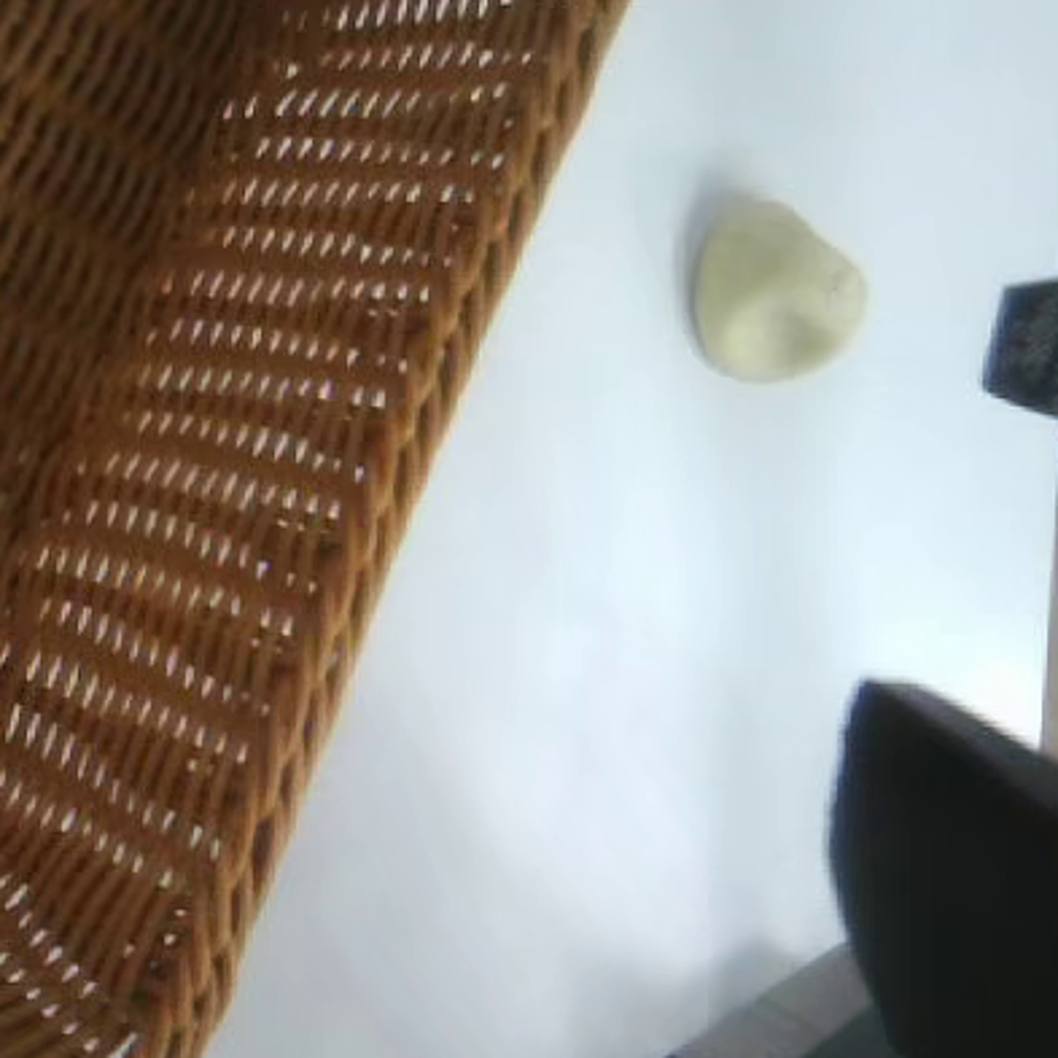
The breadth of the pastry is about 0.06 meters.
